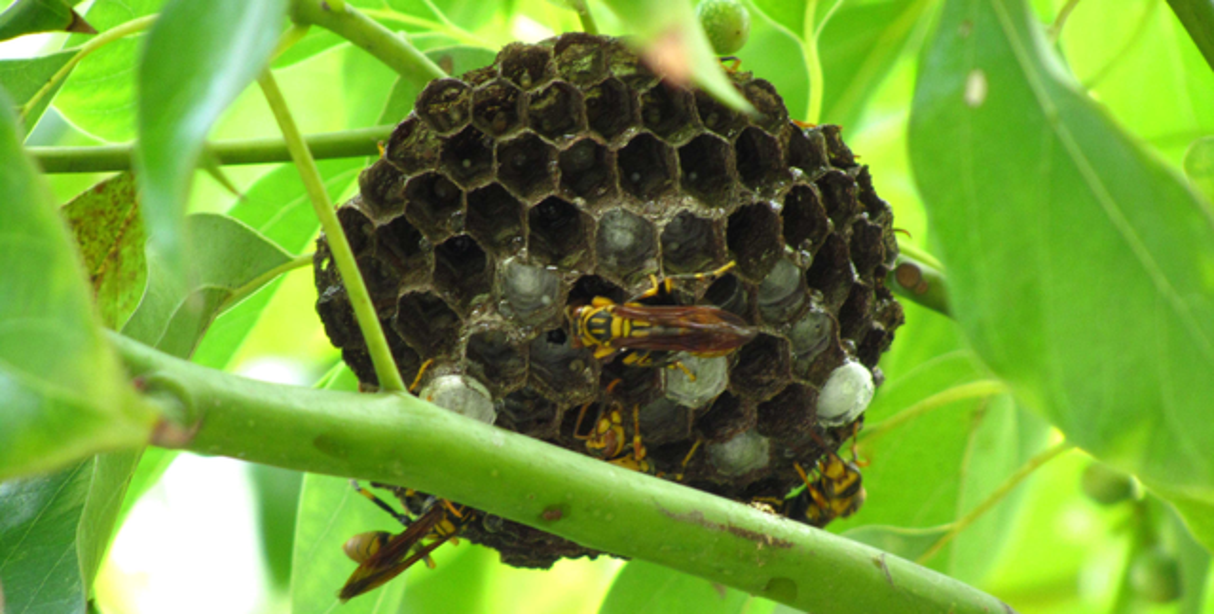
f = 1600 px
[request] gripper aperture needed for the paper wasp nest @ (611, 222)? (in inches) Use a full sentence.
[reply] A gripper closing on the paper wasp nest @ (611, 222) needs an opening of about 2.4 inches.
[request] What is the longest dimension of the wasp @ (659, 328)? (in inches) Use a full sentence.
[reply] Based on the photo, the length of the wasp @ (659, 328) is estimated at 0.7 inches.
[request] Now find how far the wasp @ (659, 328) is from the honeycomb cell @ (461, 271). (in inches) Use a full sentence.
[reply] The direct distance between the honeycomb cell @ (461, 271) and the wasp @ (659, 328) works out to 1.0 inches.
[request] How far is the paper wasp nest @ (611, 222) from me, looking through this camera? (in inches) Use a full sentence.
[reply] The estimated depth of the paper wasp nest @ (611, 222) from the camera is 6.7 inches.
